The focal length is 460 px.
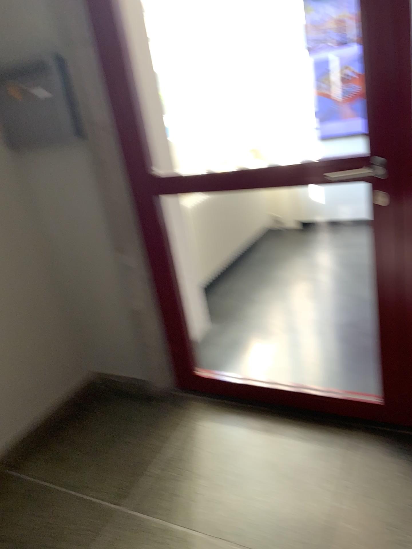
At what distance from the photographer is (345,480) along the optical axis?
166cm

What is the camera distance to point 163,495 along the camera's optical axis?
1.74 m

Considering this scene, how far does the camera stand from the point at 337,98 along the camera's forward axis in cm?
391

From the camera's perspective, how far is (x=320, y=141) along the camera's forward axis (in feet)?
13.5

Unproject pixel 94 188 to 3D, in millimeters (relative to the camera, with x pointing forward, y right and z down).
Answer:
(2014, -493, -370)

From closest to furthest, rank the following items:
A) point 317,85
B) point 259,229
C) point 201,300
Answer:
point 201,300, point 317,85, point 259,229

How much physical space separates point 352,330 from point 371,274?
1.03 meters

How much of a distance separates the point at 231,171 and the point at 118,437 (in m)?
1.29

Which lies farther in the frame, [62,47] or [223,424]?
[223,424]

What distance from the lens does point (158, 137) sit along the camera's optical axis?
2.52 m

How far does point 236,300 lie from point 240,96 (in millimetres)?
2144

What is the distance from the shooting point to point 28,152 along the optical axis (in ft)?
6.91

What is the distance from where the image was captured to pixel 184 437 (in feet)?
6.63

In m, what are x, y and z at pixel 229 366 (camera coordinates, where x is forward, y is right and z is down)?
(2.47, 0.12, 0.51)

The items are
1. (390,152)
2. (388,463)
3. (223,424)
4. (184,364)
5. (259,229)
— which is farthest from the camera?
(259,229)

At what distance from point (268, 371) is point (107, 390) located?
0.87m

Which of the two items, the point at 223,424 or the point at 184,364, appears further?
the point at 184,364

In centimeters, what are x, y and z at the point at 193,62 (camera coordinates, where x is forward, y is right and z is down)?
(393, -12, -181)

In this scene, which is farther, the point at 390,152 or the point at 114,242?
the point at 114,242

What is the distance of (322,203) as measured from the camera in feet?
14.4

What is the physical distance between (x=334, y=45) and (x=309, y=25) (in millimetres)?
276

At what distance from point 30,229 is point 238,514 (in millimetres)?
1525

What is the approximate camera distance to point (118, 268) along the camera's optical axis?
2.13 metres
